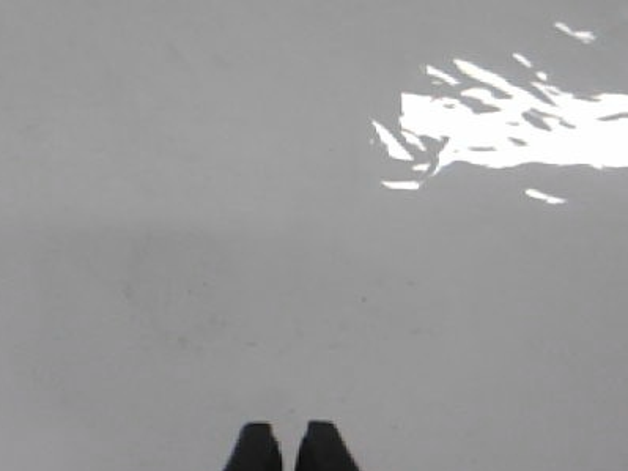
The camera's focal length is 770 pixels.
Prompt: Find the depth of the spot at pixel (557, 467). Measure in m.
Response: Close to 0.151 m.

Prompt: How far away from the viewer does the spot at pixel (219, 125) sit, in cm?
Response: Close to 16.8 cm.

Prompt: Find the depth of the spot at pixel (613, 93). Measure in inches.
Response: The depth is 6.8 in.

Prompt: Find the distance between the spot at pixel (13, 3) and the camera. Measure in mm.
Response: Its depth is about 176 mm.

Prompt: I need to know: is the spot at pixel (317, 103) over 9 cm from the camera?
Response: Yep

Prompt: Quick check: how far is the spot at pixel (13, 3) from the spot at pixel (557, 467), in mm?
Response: I get 152 mm.

